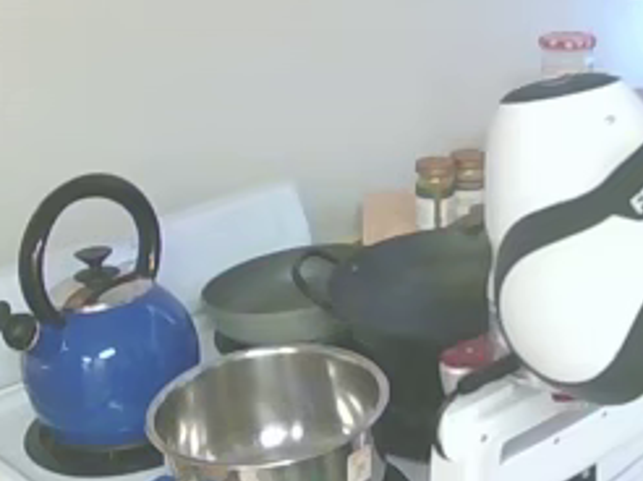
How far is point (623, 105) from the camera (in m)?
0.548
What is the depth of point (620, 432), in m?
0.673
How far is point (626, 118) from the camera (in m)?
0.543
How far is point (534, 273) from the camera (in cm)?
47.2
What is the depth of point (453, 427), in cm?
59.8
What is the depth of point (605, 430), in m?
0.662
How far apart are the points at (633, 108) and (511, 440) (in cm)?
20.6
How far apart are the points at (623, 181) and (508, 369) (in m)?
0.198
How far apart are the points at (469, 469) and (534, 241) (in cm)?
17.7
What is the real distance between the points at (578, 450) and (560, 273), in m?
0.228
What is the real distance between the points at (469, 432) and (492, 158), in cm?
15.9
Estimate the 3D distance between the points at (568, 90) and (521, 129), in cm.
3.2
